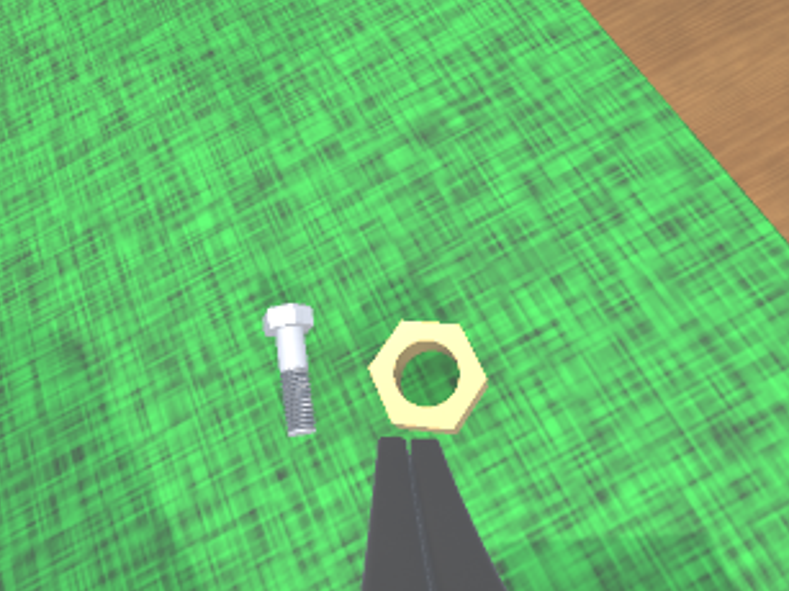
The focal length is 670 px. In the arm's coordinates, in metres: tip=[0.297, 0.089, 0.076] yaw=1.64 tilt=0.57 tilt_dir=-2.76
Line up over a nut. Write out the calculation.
Nut: at (412, 348)
Going straight down, the gripper lands at: (451, 483)
Gap right in the picture ~ -0.012 m
Gap up in the picture ~ 0.048 m
Picture right, in the arm's axes = (cos(yaw), sin(yaw)) = (cos(1.64), sin(1.64)) = (-0.069, 0.998)
Picture up, in the arm's axes = (-sin(yaw), cos(yaw)) = (-0.998, -0.069)
Move = gap right * picture right + gap up * picture up = -0.012 * (-0.069, 0.998) + 0.048 * (-0.998, -0.069) = (-0.047, -0.015) m
Target = tip + move = (0.297, 0.089) + (-0.047, -0.015) = (0.250, 0.074) m
Distance to move = sqrt((-0.047)**2 + (-0.015)**2) = 0.049 m
Lined up before moving (within 0.02 m)? 0.049 >= 0.02, so no
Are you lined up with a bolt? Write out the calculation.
Bolt: at (294, 363)
Going straight down, the gripper lands at: (451, 483)
Gap right in the picture ~ -0.059 m
Gap up in the picture ~ 0.043 m
Picture right, in the arm's axes = (cos(yaw), sin(yaw)) = (cos(1.64), sin(1.64)) = (-0.069, 0.998)
Picture up, in the arm's axes = (-sin(yaw), cos(yaw)) = (-0.998, -0.069)
Move = gap right * picture right + gap up * picture up = -0.059 * (-0.069, 0.998) + 0.043 * (-0.998, -0.069) = (-0.039, -0.062) m
Target = tip + move = (0.297, 0.089) + (-0.039, -0.062) = (0.258, 0.027) m
Distance to move = sqrt((-0.039)**2 + (-0.062)**2) = 0.073 m
Lined up (within 0.02 m)? 0.073 >= 0.02, so no
